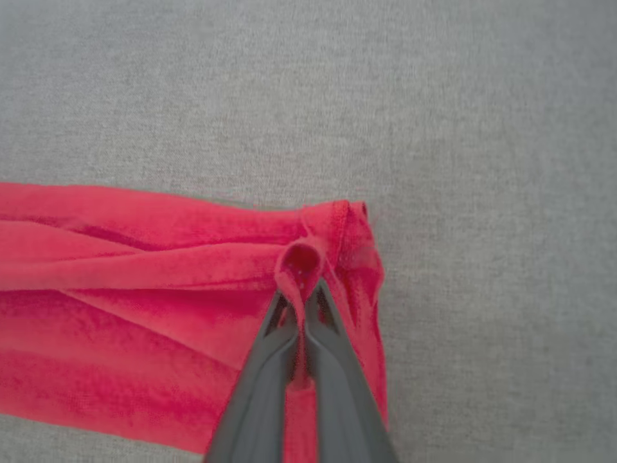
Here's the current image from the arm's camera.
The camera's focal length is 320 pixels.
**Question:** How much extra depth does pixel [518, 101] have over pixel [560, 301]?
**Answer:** 29 mm

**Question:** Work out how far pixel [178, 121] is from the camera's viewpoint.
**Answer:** 177 mm

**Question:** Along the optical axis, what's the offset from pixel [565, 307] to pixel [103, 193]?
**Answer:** 21 mm

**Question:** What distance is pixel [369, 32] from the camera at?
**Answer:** 188 mm

